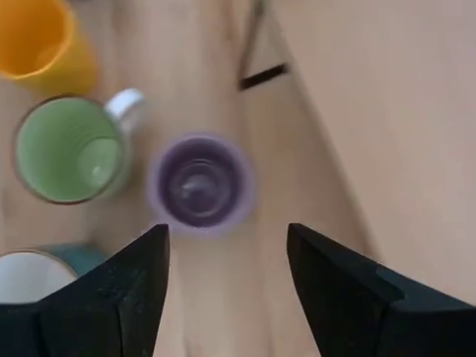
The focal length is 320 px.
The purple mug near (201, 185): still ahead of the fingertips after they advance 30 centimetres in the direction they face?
no

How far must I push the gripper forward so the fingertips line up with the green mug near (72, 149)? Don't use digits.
twenty-one centimetres

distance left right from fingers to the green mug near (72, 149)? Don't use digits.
fourteen centimetres to the left

